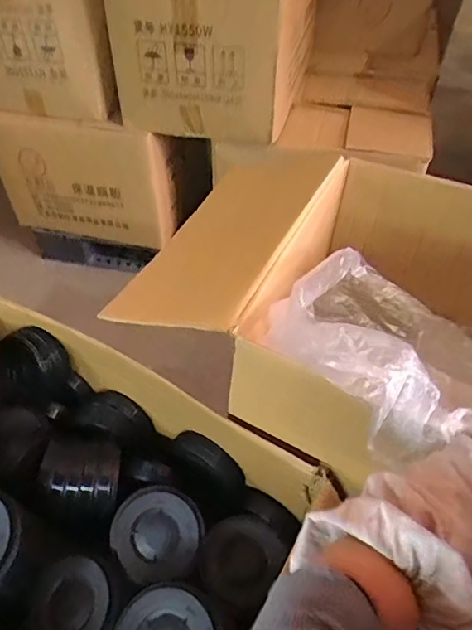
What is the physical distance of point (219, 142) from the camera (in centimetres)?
156.3

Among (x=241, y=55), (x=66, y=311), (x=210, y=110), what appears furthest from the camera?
(x=66, y=311)

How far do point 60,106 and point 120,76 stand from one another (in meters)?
0.232

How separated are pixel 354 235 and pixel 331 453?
0.468m

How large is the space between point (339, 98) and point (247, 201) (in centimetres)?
46.6

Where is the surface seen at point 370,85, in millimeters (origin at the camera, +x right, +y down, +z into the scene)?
(464, -797, 1862)

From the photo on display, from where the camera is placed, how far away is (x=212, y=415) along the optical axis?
67.9 centimetres

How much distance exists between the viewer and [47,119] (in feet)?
4.979

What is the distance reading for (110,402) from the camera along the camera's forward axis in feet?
2.607

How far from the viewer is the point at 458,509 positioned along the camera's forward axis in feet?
1.023

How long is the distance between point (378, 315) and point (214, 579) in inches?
19.58

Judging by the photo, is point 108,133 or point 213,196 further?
point 213,196

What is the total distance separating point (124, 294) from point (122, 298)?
2.2 centimetres

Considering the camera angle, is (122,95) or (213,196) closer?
(122,95)

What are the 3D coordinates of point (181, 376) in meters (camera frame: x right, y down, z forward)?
(-0.183, 0.207, 1.695)

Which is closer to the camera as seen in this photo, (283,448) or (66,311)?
(283,448)

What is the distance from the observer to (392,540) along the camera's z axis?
28.6cm

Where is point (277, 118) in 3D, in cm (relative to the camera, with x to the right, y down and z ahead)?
(12.0, -57.7, 154.8)

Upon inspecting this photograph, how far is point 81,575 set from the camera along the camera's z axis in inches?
23.98

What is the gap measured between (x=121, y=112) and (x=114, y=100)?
3.7cm

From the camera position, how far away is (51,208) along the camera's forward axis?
1.737 m

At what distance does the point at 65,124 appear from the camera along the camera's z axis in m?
1.531

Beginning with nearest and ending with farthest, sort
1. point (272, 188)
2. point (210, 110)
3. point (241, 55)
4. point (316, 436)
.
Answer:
point (316, 436), point (241, 55), point (210, 110), point (272, 188)
